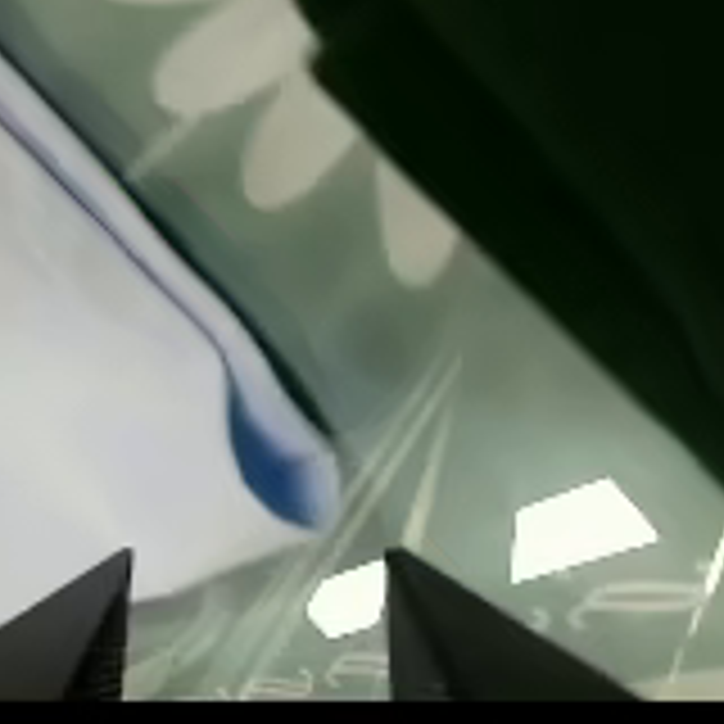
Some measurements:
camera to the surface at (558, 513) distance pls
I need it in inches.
8.1 inches
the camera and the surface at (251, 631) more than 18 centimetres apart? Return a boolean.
True
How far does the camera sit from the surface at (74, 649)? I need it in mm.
144 millimetres
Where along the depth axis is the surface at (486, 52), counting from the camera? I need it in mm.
156 millimetres
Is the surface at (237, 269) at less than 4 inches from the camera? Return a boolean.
False
